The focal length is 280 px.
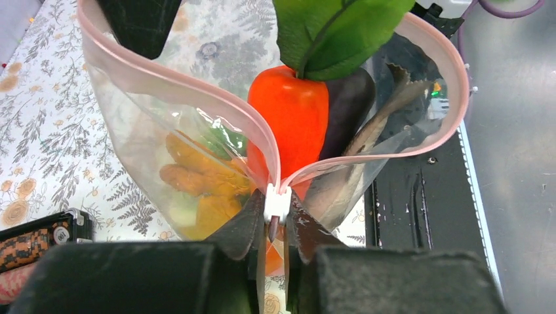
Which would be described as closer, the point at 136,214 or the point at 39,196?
the point at 136,214

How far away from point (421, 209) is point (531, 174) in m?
0.150

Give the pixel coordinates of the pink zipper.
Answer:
[196,88]

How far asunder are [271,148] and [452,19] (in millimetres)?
298

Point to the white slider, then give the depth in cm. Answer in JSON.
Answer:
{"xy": [276, 201], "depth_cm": 11.6}

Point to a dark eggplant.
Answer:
(349, 104)

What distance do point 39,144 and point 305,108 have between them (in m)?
0.549

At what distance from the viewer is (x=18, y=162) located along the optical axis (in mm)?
469

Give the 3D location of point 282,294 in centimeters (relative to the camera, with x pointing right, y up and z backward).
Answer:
(0.3, -16.2, -33.7)

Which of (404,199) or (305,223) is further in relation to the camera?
(404,199)

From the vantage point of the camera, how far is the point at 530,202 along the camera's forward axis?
0.347m

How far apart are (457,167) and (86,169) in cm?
55.2

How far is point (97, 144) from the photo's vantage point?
0.464m

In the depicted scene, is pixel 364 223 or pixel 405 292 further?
pixel 364 223

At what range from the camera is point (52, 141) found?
47.9cm

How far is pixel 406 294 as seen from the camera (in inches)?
1.19

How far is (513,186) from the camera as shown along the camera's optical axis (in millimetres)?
357

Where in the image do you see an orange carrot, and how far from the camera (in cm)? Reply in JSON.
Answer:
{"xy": [289, 118], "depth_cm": 13.4}

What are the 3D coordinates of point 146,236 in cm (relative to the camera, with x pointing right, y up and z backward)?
(-18.4, -10.6, -38.9)

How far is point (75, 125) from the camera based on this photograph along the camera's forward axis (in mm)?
487

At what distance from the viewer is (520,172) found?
36.3 cm
